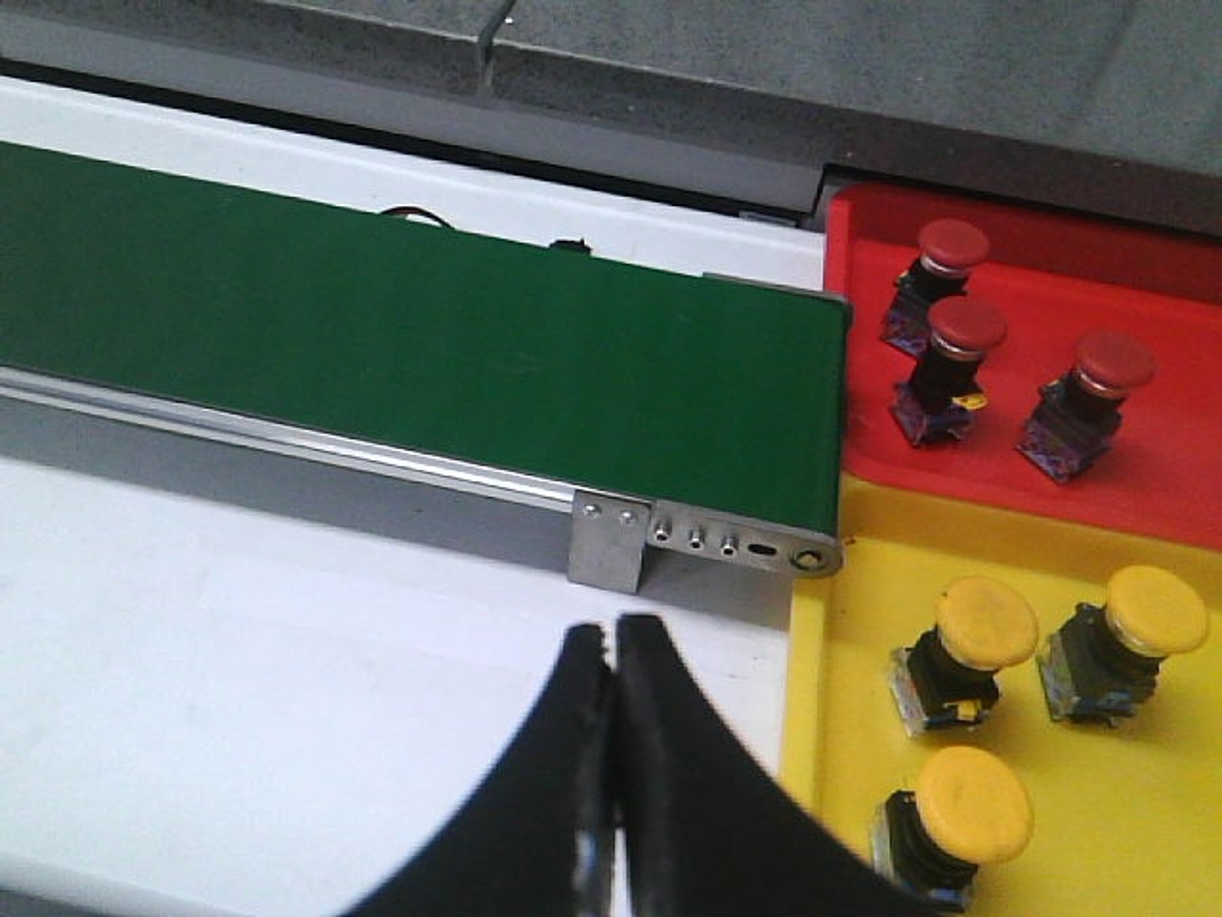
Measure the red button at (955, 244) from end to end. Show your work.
True size ≈ 3.5 cm
Edges: (919, 244), (988, 244)
Size in the image = 988 - 919 = 69 px
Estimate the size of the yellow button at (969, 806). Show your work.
True size ≈ 3.6 cm
Edges: (917, 806), (1030, 806)
Size in the image = 1030 - 917 = 113 px
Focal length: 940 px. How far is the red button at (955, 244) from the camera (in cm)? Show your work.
Distance from the camera = focal length × true size / size in the image = 940 × 3.5 / 69 = 47.7 cm
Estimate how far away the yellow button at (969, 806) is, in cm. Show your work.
Distance from the camera = focal length × true size / size in the image = 940 × 3.6 / 113 = 29.9 cm
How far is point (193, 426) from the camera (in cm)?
41.0
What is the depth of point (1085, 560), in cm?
45.3
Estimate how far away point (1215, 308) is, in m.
0.605
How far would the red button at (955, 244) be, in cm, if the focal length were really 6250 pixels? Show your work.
Distance from the camera = focal length × true size / size in the image = 6250 × 3.5 / 69 = 317.0 cm
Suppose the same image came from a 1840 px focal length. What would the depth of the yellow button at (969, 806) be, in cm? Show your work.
Distance from the camera = focal length × true size / size in the image = 1840 × 3.6 / 113 = 58.6 cm
